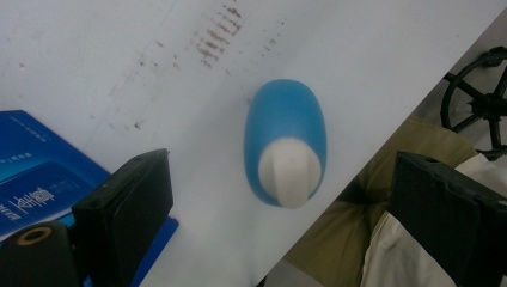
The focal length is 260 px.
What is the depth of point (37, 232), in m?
0.059
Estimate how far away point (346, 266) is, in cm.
47.0
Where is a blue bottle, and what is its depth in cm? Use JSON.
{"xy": [286, 142], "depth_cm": 14.1}
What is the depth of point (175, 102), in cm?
31.8
